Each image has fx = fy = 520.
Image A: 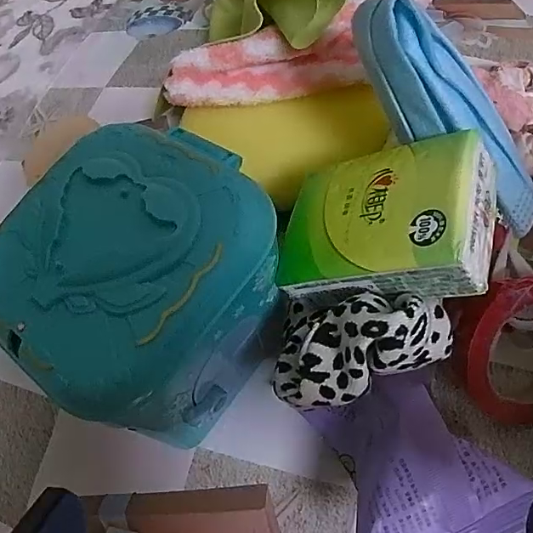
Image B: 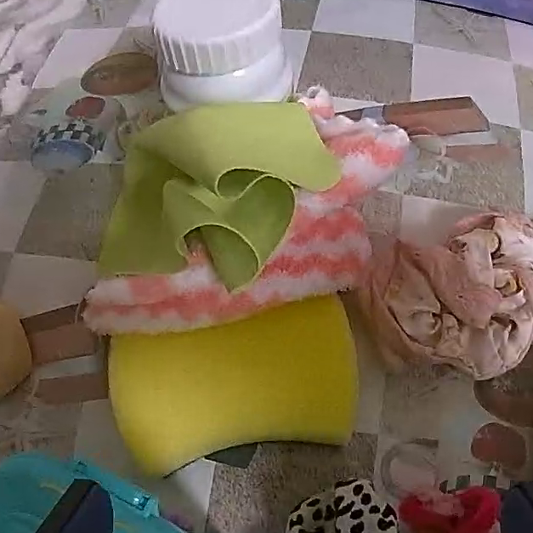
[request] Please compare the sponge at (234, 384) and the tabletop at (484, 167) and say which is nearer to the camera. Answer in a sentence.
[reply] The sponge is in front.
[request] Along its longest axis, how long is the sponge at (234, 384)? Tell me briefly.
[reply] 9.8 cm, roughly.
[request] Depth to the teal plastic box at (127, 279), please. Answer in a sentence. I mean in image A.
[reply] The camera is 12.9 cm from the teal plastic box at (127, 279).
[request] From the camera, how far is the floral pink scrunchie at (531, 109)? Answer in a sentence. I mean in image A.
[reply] It's roughly 21.3 cm from the lens.
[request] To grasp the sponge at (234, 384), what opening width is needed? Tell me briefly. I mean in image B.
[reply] Just about 4.7 cm.
